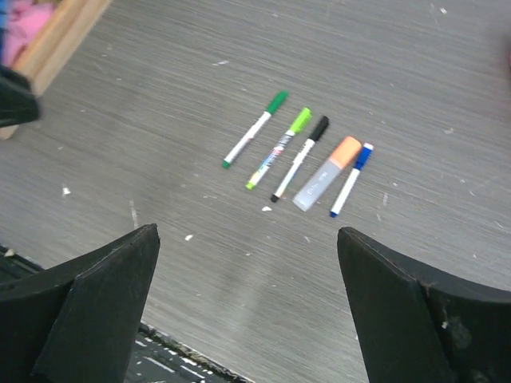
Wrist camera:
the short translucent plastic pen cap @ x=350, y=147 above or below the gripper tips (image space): above
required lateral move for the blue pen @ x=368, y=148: right
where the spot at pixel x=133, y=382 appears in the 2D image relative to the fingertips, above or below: below
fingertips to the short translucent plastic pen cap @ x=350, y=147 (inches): 11.8
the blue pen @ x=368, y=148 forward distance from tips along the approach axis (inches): 9.0
